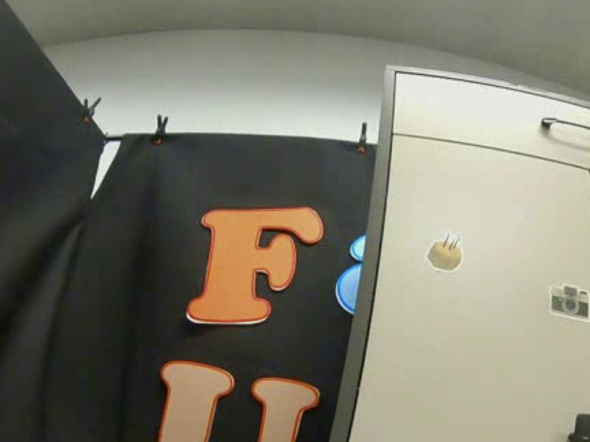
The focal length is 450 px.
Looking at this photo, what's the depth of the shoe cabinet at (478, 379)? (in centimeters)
35.0 centimeters
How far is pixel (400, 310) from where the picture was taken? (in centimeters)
39.4 centimeters
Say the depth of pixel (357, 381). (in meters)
0.362 meters
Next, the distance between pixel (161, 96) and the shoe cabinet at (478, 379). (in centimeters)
165.4 centimeters
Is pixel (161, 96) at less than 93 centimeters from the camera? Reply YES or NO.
NO
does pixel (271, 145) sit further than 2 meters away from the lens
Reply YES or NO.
NO
